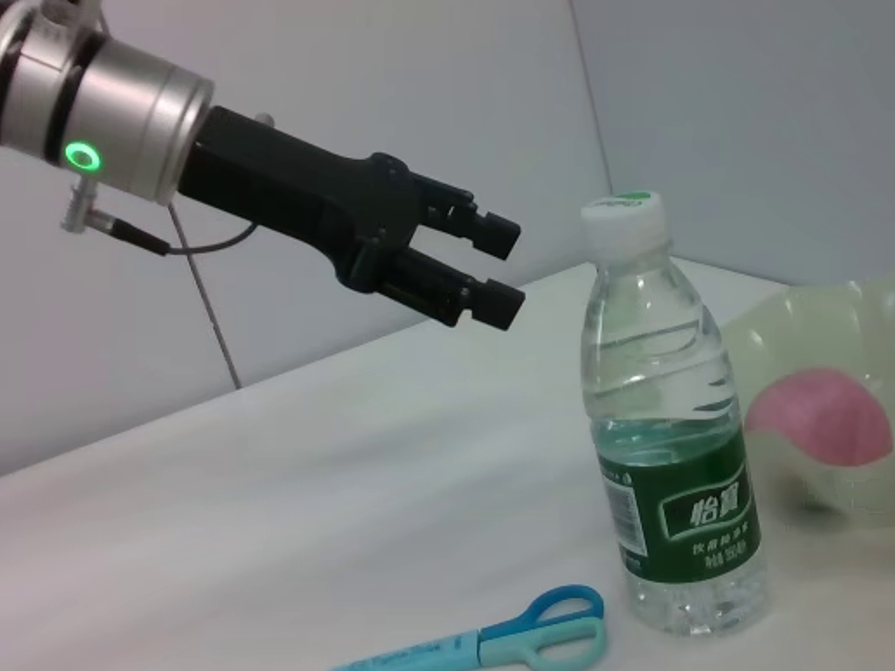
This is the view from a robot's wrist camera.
Operator: What width must the gripper clear to close on the bottle? No need to be exact. Reply in plain English.
Robot: The bottle: about 2 in.
Operator: I'd like the real length of the bottle, please. No need to be exact. Reply in plain English.
Robot: Around 7 in long.
Operator: From the camera, how far is the bottle? No need to be exact. Reply in plain English.
Robot: The bottle sits about 15 in away.
